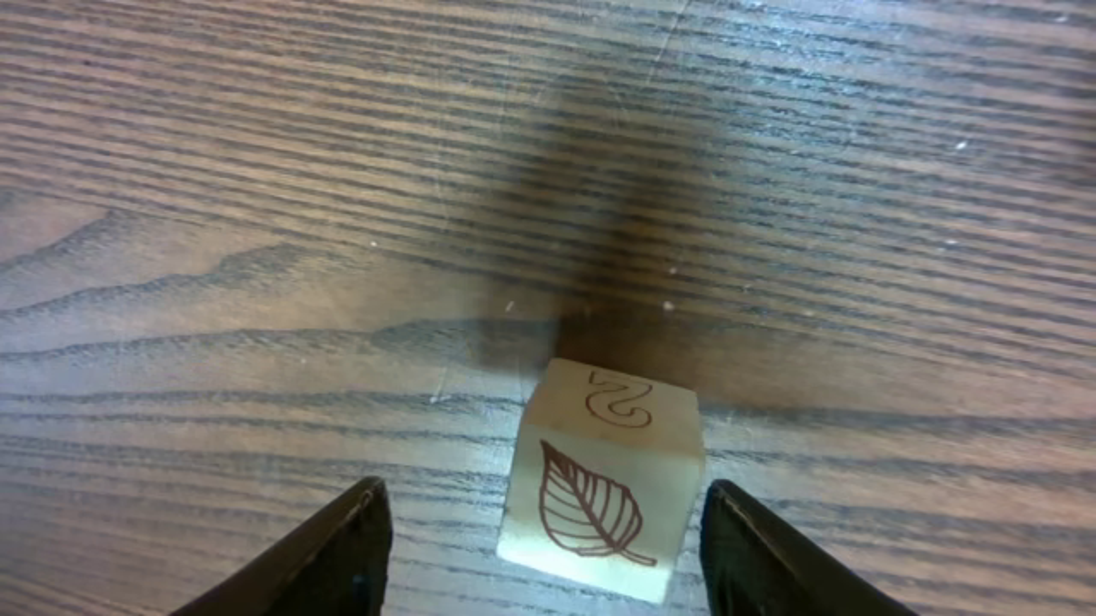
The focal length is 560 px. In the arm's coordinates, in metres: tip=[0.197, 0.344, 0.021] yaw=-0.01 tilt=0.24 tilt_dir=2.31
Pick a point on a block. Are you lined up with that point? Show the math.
Block: pixel (607, 469)
Where the gripper would land: (542, 509)
Gap right in the picture: about 0.011 m
Gap up in the picture: about 0.009 m
Picture right, in the arm's axes = (cos(yaw), sin(yaw)) = (cos(-0.01), sin(-0.01)) = (1.000, -0.010)
Picture up, in the arm's axes = (-sin(yaw), cos(yaw)) = (0.010, 1.000)
Move = gap right * picture right + gap up * picture up = 0.011 * (1.000, -0.010) + 0.009 * (0.010, 1.000) = (0.011, 0.009) m
New position = tip + move = (0.197, 0.344) + (0.011, 0.009) = (0.208, 0.353) m
Length of the move = sqrt(0.011^2 + 0.009^2) = 0.014 m
Lined up (within 0.02 m)? 0.014 < 0.02, so yes
